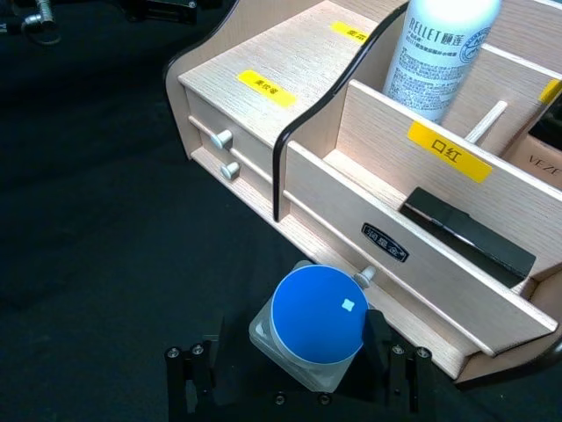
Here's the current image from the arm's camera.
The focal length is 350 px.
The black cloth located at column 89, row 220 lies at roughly 11 inches from the camera.
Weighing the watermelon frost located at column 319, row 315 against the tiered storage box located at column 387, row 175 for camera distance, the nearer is the watermelon frost.
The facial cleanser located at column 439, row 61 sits 7 inches from the camera.
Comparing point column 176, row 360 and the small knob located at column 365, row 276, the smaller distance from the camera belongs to point column 176, row 360.
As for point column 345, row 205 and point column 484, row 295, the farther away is point column 345, row 205.
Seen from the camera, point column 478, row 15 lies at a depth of 6 inches.
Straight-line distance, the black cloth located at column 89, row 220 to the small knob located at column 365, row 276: 9 inches.
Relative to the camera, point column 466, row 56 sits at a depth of 7 inches.
